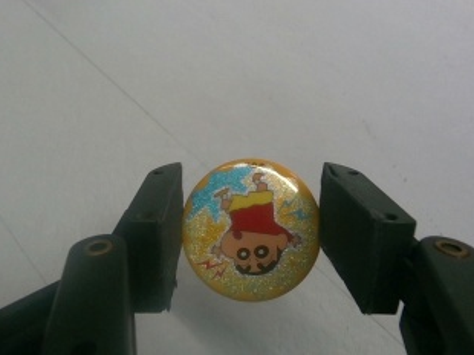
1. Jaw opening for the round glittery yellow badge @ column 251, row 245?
3.5 centimeters.
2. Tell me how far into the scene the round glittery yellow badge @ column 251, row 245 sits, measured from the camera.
8.3 centimeters.
